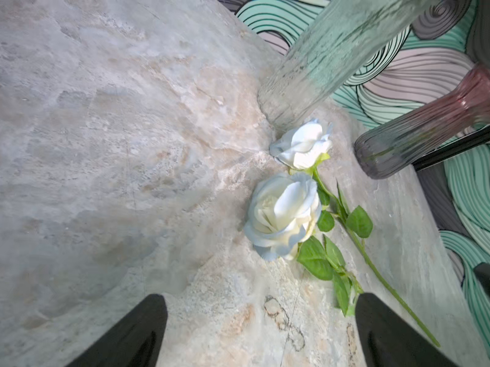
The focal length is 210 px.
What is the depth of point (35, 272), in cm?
11.6
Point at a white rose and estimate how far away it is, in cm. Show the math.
Position in the image: (285, 205)
Edges: (249, 206), (315, 225)
Size in pixels = sqrt((315 - 249)^2 + (225 - 206)^2) = 69 px
Physical size: about 6.5 cm
Distance from the camera = focal length * physical size / size in pixels = 210 * 6.5 / 69 = 19.8 cm
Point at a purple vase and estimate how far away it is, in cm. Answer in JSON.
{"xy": [393, 144], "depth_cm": 40.5}
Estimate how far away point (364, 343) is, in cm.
8.8
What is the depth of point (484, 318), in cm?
53.7
